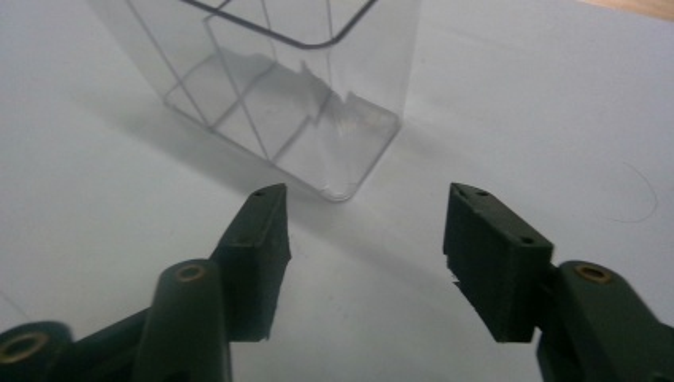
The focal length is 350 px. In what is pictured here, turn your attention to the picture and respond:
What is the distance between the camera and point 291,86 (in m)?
0.11

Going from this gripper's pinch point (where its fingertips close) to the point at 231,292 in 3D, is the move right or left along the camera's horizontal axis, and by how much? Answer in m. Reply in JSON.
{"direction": "left", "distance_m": 0.031}

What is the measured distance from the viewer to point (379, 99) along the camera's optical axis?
0.448ft

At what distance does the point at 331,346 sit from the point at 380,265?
1.48 inches

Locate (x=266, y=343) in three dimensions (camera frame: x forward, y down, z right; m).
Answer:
(0.135, 0.060, -0.027)

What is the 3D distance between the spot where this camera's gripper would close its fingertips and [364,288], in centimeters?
4.5

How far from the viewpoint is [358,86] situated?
11.6cm

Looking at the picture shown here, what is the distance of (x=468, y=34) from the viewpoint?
0.21 m

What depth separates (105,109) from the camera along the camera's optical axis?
20.1cm

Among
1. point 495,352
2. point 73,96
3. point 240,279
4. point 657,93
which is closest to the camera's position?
point 240,279

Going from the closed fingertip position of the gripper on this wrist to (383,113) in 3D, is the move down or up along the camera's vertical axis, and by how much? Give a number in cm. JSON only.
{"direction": "up", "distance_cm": 4.0}

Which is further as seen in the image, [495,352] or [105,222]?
[105,222]

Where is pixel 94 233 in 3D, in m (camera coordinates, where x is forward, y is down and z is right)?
(0.163, 0.020, -0.115)

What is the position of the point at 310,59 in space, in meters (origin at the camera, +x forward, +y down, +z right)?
(0.095, -0.036, -0.007)

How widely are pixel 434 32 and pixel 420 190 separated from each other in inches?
4.32

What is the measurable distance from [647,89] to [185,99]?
0.24 m

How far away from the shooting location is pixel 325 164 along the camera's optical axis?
14.2 centimetres

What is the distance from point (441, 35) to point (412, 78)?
4.0 centimetres

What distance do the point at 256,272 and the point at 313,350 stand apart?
0.08 metres

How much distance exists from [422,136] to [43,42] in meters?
0.26

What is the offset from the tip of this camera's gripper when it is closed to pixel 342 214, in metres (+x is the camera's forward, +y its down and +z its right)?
(0.046, 0.004, -0.006)

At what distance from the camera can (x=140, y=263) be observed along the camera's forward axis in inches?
6.08

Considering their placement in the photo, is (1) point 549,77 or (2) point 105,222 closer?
(2) point 105,222

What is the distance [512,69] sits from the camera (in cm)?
19.0

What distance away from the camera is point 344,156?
0.13 m

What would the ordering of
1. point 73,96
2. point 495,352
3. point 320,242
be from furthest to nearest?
1. point 73,96
2. point 320,242
3. point 495,352

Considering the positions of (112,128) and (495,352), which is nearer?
(495,352)
